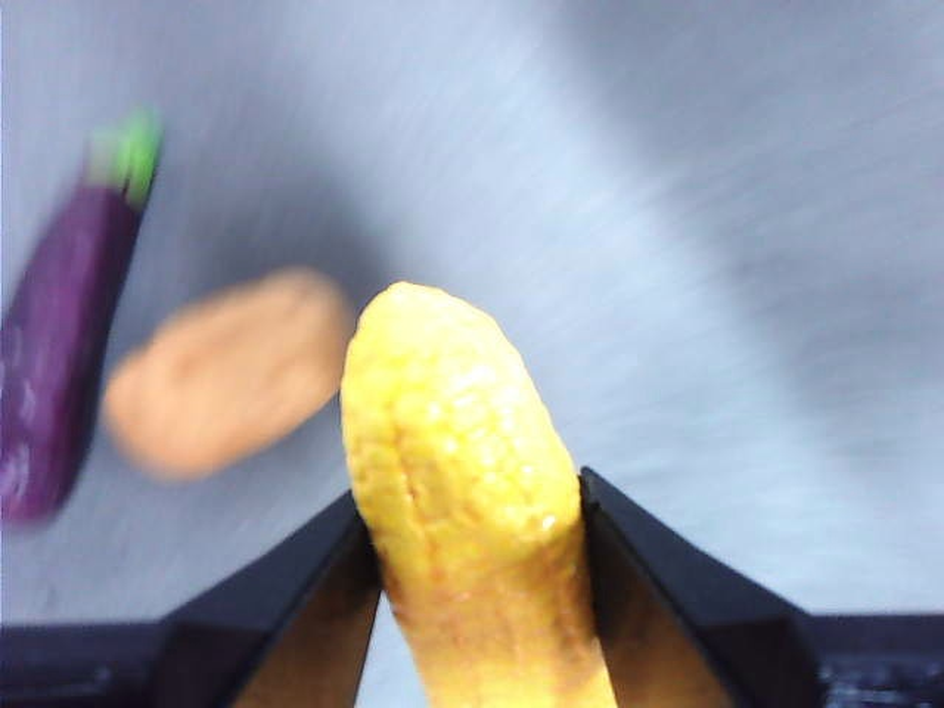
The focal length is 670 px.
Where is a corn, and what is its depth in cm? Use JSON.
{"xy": [466, 486], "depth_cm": 12.0}
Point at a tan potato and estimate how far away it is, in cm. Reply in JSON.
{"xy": [244, 365], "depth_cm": 24.3}
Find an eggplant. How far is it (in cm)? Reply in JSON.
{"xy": [56, 320], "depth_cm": 25.3}
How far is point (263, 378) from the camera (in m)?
0.245
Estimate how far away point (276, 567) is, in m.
0.124
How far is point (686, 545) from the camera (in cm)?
13.2
